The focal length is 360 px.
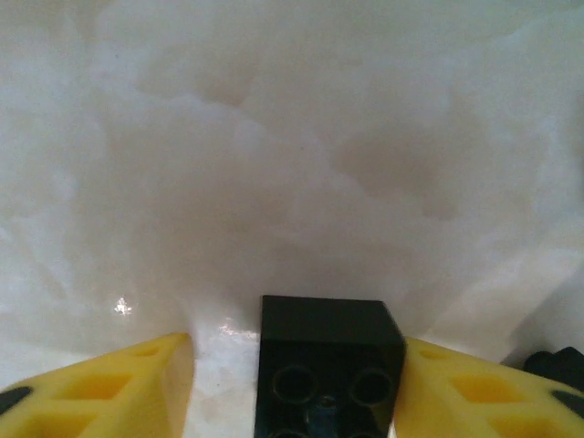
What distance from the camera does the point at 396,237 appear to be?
0.295 ft

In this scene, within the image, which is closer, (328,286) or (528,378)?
(528,378)

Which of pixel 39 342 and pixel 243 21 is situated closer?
pixel 243 21

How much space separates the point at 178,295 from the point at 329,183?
1.89 inches

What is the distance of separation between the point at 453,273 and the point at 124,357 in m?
0.081

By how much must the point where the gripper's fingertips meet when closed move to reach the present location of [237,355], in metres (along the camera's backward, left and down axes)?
(-0.005, 0.014, 0.002)

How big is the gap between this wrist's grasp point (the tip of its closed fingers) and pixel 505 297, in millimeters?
60

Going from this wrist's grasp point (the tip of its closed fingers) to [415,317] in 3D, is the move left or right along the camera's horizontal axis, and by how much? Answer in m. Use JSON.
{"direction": "right", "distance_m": 0.034}

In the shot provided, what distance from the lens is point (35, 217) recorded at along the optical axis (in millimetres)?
86

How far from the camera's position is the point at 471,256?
3.62 inches

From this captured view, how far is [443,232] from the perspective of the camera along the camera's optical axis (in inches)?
3.54

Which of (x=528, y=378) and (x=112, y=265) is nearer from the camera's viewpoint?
(x=528, y=378)

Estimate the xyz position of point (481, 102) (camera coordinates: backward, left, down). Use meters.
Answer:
(-0.081, -0.045, -0.027)

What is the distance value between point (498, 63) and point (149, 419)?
0.102 meters

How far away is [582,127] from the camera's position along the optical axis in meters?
0.084

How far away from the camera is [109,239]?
0.289 ft

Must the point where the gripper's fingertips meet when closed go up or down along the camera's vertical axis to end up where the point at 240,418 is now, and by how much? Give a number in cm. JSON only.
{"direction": "down", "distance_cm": 2.3}

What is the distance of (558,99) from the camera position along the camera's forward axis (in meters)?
0.082

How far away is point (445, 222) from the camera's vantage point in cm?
8.9

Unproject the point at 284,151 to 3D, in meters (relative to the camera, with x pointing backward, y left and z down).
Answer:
(-0.083, 0.000, -0.016)

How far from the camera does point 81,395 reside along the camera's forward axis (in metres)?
0.069

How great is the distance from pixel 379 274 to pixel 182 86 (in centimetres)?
6.5

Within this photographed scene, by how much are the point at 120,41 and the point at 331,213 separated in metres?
0.060

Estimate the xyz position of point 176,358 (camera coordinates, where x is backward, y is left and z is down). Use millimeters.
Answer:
(-79, 24, 30)

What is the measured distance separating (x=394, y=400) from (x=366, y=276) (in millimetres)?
29
